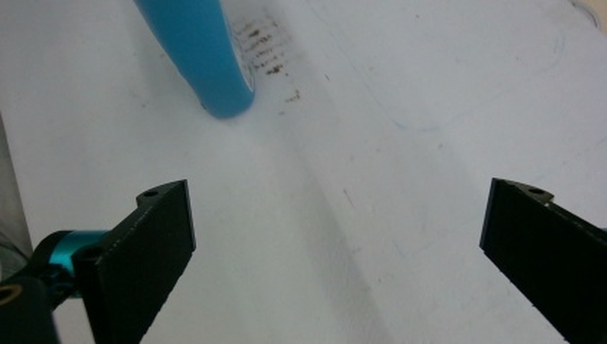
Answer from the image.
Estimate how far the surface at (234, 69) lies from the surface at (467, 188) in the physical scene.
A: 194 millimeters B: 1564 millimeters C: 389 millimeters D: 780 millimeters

A: 194 millimeters

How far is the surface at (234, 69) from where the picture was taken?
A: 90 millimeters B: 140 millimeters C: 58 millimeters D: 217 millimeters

D: 217 millimeters

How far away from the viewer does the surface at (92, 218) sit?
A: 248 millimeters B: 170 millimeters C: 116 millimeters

A: 248 millimeters

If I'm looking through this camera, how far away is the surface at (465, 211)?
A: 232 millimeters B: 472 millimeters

A: 232 millimeters

